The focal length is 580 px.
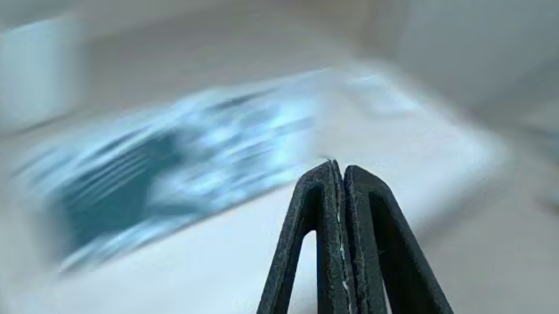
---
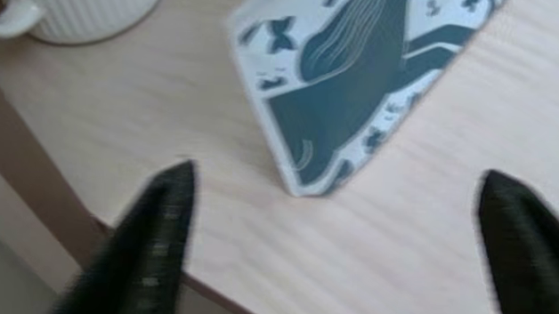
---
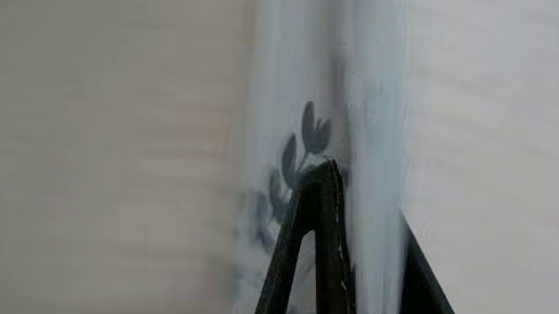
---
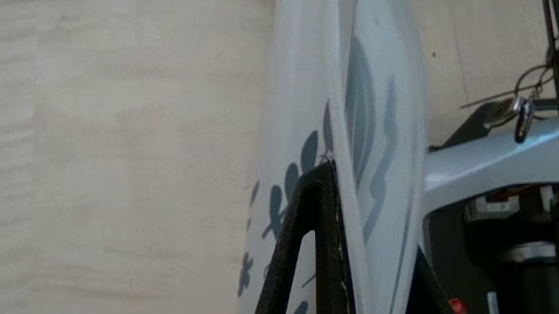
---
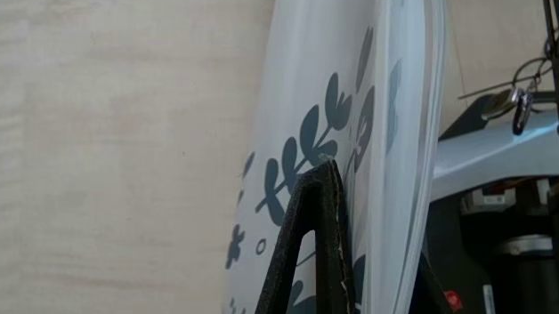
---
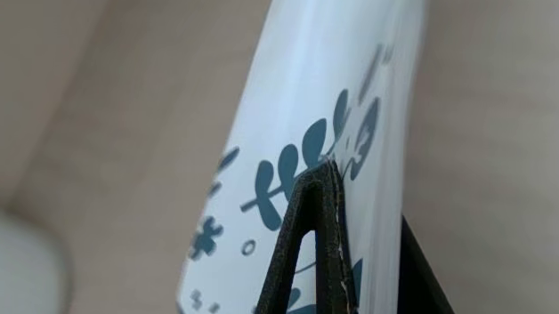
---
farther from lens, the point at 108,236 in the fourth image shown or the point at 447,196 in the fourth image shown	point at 447,196 in the fourth image shown
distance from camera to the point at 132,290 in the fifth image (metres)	0.24
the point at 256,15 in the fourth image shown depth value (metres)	0.30
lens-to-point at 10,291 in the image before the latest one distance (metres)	0.24
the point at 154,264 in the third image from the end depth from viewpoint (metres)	0.25
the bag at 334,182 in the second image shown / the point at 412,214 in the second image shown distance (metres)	0.04
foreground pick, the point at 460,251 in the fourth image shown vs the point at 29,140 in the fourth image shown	point at 29,140 in the fourth image shown
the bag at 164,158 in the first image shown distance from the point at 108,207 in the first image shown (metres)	0.05
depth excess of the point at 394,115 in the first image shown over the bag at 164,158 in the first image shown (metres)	0.17
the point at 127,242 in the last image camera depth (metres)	0.26
